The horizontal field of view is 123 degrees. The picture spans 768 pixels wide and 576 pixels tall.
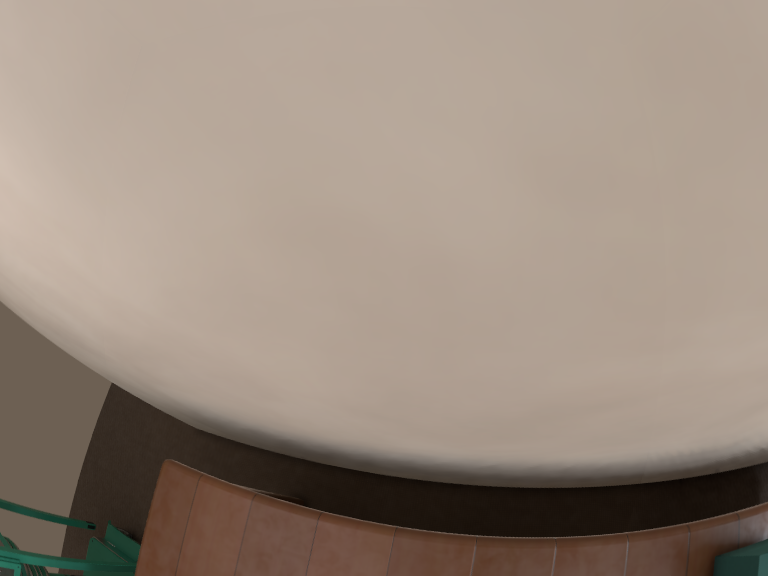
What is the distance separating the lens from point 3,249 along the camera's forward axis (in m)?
0.283

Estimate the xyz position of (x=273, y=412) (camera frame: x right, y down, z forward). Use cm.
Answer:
(-18.9, 21.3, 56.9)

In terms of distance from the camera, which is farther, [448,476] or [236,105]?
[448,476]

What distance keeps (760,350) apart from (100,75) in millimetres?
462

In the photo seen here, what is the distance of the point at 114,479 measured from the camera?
1323 mm

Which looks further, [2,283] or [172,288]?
[2,283]

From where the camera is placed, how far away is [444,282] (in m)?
0.183

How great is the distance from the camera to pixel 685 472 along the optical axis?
77.8cm

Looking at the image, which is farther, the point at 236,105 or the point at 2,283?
the point at 2,283

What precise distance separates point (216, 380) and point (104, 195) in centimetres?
36.6

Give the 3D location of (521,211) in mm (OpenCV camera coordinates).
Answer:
(55, -31, 135)

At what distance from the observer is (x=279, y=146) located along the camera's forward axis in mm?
129

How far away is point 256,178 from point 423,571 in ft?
2.038

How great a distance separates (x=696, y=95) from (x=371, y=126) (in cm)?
11.5

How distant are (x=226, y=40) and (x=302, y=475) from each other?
1.472m

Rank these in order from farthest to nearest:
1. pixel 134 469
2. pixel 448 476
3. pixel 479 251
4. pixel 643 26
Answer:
pixel 134 469 > pixel 448 476 > pixel 479 251 > pixel 643 26

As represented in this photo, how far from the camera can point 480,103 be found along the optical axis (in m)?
0.101

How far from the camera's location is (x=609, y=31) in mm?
69

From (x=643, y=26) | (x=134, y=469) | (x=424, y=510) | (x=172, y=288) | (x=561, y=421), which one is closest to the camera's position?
(x=643, y=26)

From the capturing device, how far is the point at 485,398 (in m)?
0.320

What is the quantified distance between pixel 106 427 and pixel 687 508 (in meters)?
2.863

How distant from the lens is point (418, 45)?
0.292 ft

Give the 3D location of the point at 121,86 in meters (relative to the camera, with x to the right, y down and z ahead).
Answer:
(-0.112, -0.086, 0.107)
